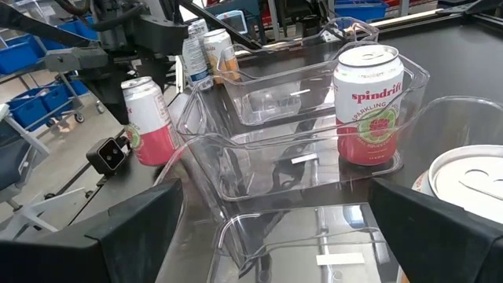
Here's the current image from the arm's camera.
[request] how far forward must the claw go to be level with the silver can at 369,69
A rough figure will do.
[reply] The silver can at 369,69 lies ahead of the gripper tips, along the gripper axis, by 15 cm.
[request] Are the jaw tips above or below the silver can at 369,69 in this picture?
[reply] The jaw tips appear below the silver can at 369,69 in the picture.
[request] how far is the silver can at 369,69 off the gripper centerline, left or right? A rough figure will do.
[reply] To be in line with the silver can at 369,69, the fingertips should slide 10 cm to the right.
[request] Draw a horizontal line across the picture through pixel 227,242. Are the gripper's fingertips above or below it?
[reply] In the picture, the gripper's fingertips are above pixel 227,242.
